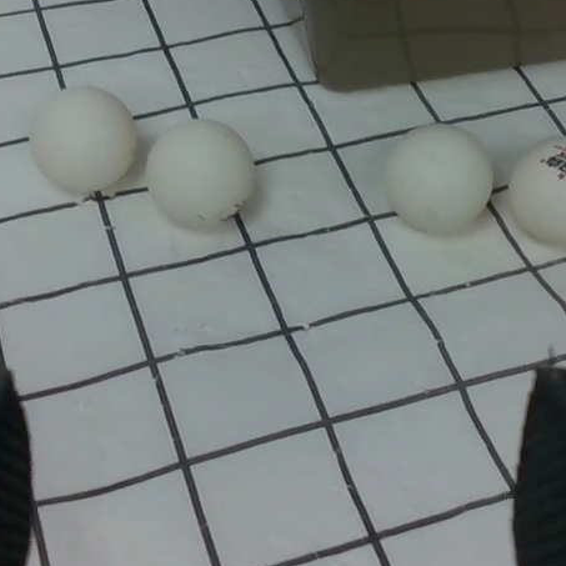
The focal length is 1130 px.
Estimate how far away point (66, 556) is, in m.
0.34
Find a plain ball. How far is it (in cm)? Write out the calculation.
Pixel: (439, 165)
Edges: (414, 227), (463, 130)
Size in pixels = sqrt((463 - 414)^2 + (227 - 130)^2) = 109 px
Real size: about 4.0 cm
Distance = focal length * real size / size in pixels = 1130 * 4.0 / 109 = 41.5 cm
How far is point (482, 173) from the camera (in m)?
0.41
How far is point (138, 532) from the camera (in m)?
0.34
